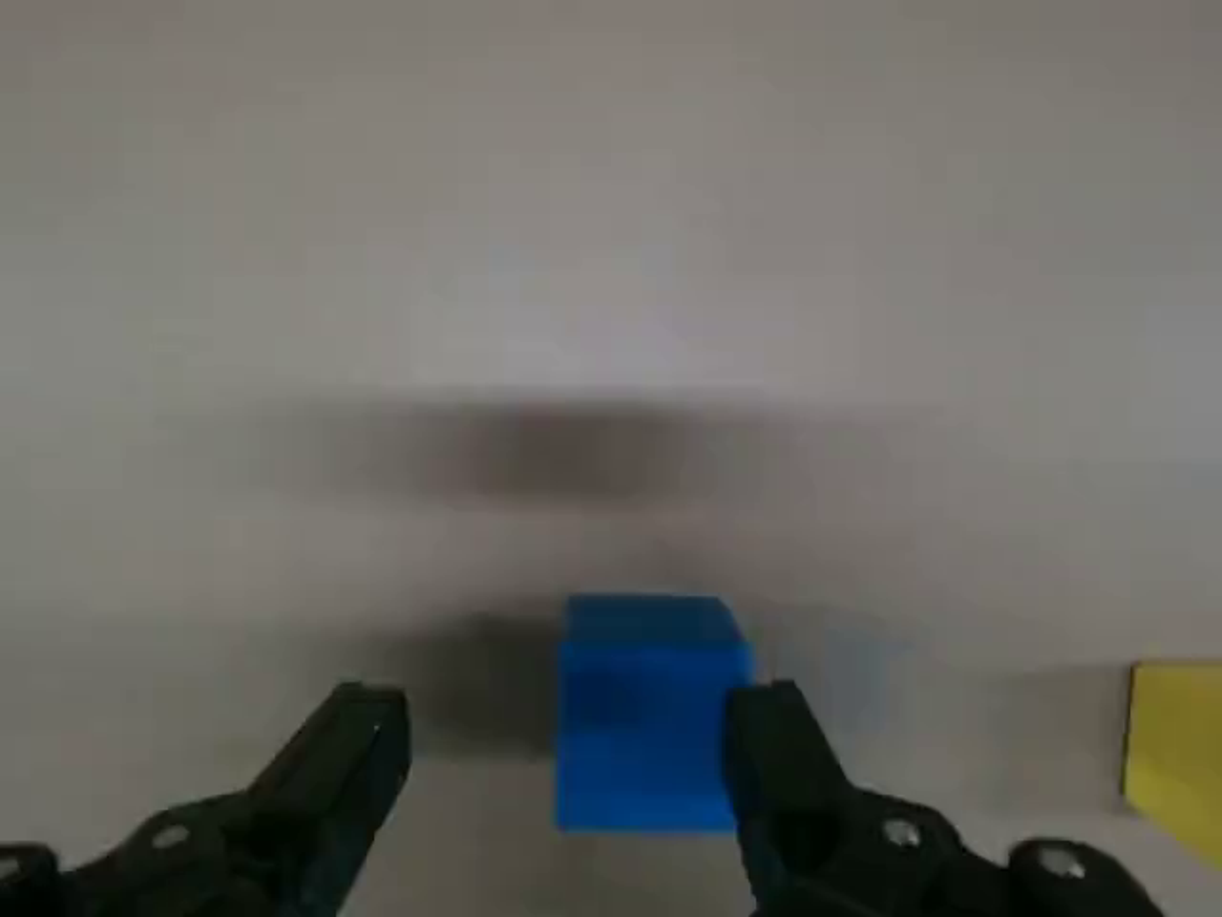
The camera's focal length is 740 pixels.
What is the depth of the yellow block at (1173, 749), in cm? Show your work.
Real size ≈ 5.0 cm
Edge pixels: (1173, 663), (1173, 833)
Size in the image = 833 - 663 = 170 px
Distance = focal length * real size / size in the image = 740 * 5.0 / 170 = 21.8 cm
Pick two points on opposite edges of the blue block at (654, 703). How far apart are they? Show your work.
Real size ≈ 6.4 cm
Edge pixels: (650, 829), (658, 597)
Size in the image = sqrt((658 - 650)^2 + (829 - 597)^2) = 232 px
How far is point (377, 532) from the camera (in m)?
0.224
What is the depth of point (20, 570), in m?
0.220
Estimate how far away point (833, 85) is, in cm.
21.7
